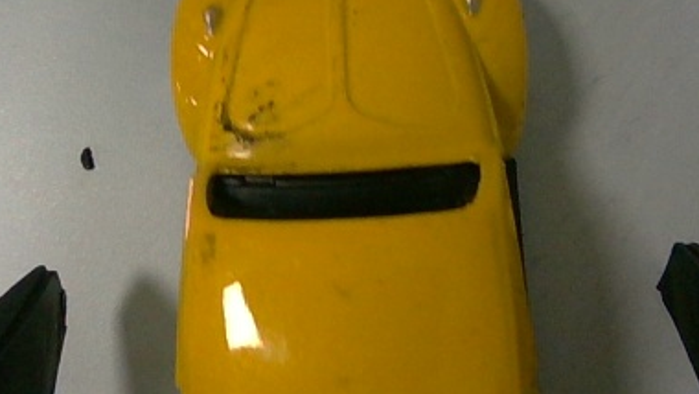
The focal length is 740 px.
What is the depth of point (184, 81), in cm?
9.3
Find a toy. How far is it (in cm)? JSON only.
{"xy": [348, 249], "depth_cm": 8.0}
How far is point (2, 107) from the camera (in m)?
0.125
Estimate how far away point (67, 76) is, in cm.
12.4
